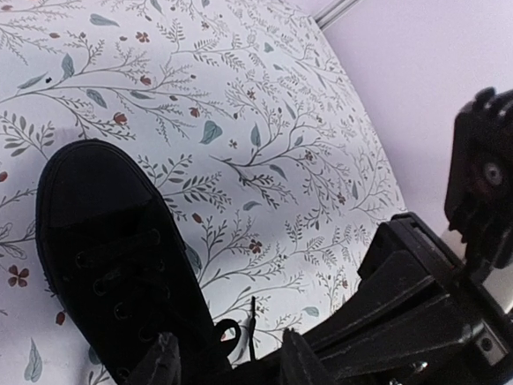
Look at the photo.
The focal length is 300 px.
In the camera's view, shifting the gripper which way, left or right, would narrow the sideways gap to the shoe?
left
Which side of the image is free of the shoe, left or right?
right
